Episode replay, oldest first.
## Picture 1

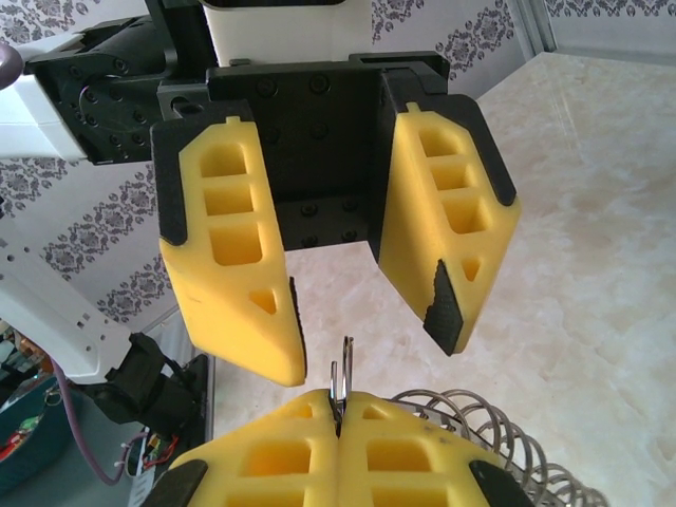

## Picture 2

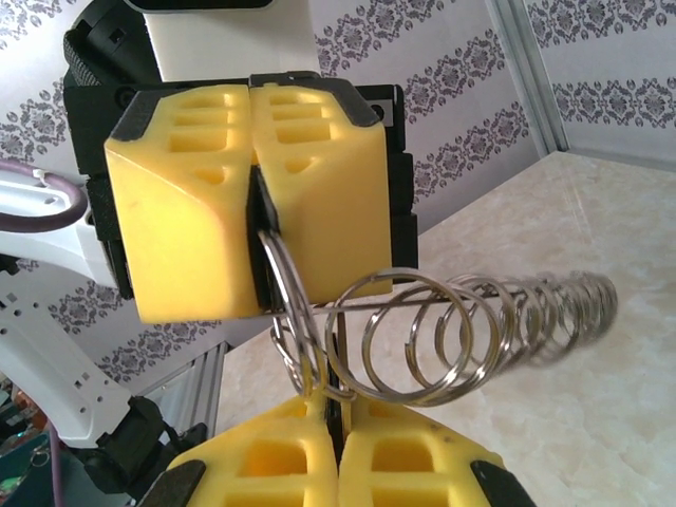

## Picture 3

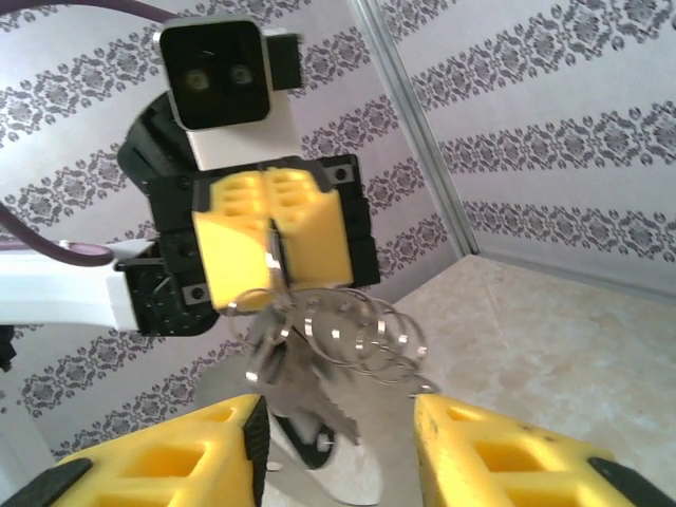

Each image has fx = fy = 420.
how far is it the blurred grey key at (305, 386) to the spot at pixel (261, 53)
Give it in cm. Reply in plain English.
That's roughly 13.7 cm.

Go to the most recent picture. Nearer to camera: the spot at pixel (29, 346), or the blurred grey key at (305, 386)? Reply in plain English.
The blurred grey key at (305, 386) is closest.

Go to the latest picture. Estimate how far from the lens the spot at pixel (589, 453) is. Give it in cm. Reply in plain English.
Roughly 6.4 cm from the viewpoint.

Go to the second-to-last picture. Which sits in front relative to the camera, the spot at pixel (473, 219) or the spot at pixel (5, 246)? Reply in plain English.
The spot at pixel (5, 246) is in front.

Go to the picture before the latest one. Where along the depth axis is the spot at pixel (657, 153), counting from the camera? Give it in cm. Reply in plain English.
Somewhere near 58.1 cm.

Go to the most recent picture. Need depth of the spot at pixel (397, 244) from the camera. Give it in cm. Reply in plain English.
Its depth is about 88.6 cm.

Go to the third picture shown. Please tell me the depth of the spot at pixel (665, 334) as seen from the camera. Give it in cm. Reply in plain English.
About 46.9 cm from the camera.

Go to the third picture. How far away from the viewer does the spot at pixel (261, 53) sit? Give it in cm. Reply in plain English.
17.4 cm from the camera.

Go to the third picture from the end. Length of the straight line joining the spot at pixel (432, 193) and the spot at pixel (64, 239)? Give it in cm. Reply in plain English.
Approximately 79.7 cm.

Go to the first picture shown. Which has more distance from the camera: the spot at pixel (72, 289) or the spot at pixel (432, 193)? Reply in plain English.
The spot at pixel (72, 289) is more distant.

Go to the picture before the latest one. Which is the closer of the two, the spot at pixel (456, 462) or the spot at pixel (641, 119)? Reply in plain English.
I'd say the spot at pixel (456, 462).

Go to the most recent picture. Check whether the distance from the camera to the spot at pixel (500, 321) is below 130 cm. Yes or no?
yes

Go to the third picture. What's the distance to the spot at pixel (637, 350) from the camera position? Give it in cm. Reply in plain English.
That's 46.8 cm.

